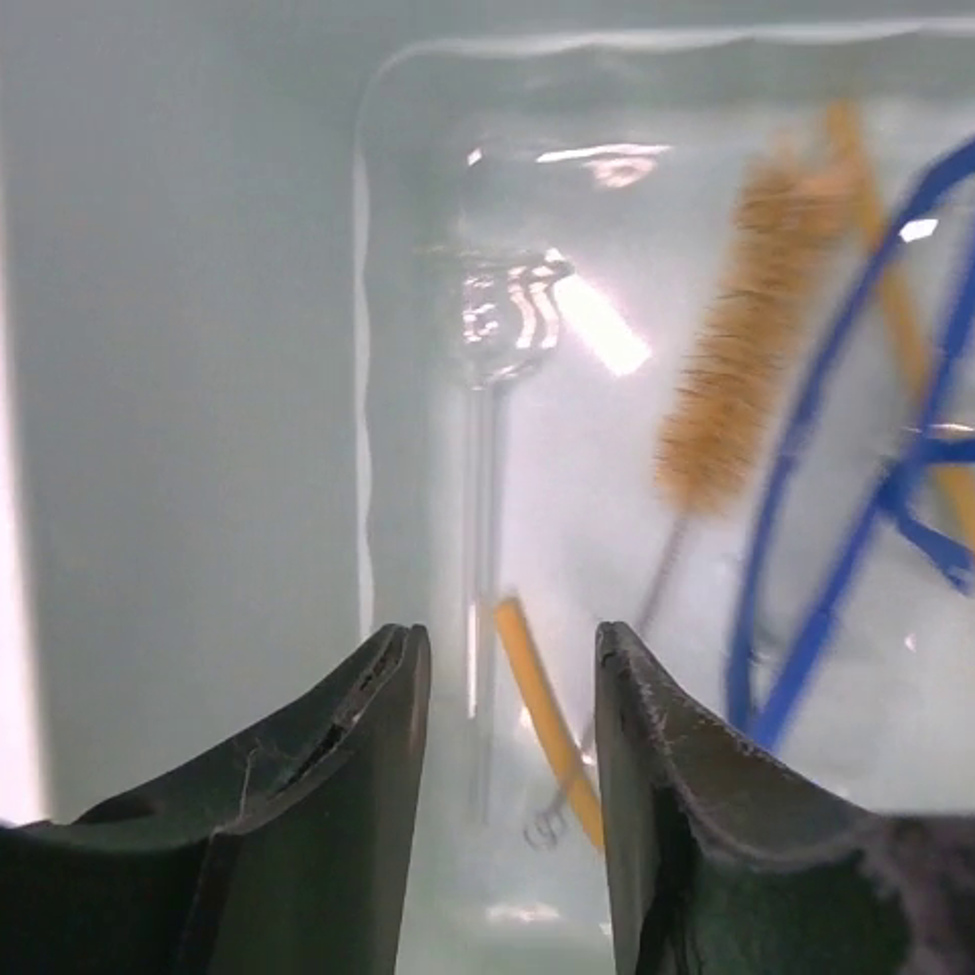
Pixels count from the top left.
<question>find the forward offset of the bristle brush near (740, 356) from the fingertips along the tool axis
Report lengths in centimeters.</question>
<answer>9.8 centimeters</answer>
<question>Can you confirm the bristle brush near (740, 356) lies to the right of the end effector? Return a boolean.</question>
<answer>true</answer>
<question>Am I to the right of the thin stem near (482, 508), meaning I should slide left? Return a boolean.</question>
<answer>true</answer>
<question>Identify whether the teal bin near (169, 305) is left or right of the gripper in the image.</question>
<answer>left</answer>
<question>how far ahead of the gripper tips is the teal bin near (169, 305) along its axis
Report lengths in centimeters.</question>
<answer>4.3 centimeters</answer>
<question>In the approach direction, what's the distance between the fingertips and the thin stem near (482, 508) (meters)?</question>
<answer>0.084 meters</answer>
